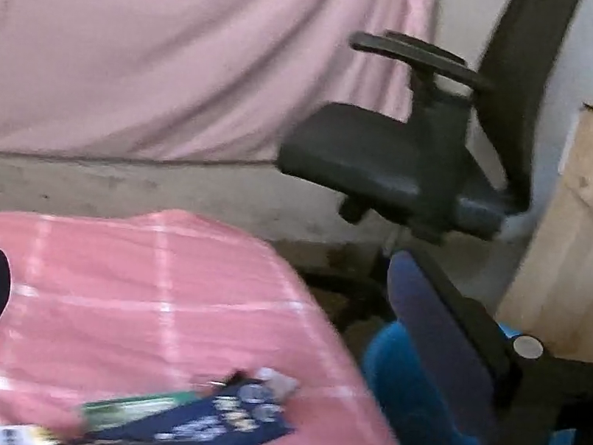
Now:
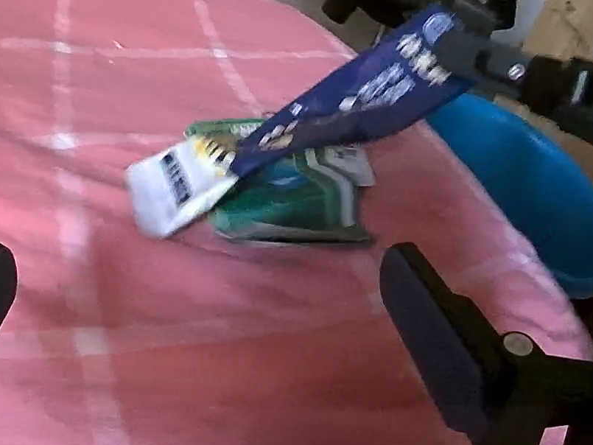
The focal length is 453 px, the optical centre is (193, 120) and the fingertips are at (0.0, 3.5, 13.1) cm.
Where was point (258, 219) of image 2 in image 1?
out of view
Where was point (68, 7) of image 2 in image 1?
[42, 251]
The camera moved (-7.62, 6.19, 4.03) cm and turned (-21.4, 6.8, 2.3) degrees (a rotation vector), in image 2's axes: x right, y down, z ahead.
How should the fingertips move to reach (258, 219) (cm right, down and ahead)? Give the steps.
In image 1: out of view, so can't triangulate
Estimated depth ≈ 16.4 cm
Right of the camera = (x − centre x) × depth ÷ focal length = (258 − 193) × 16.4 ÷ 453 = 2.4 cm
Down from the camera = (y − centre y) × depth ÷ focal length = (219 − 120) × 16.4 ÷ 453 = 3.6 cm
From the fingertips = (right, down, depth) − fingertips = (2.4, 3.6, 16.4) − (0.0, 3.5, 13.1) = (2.4, 0.1, 3.3) cm
If I closed now, would that point be between the fingertips? no
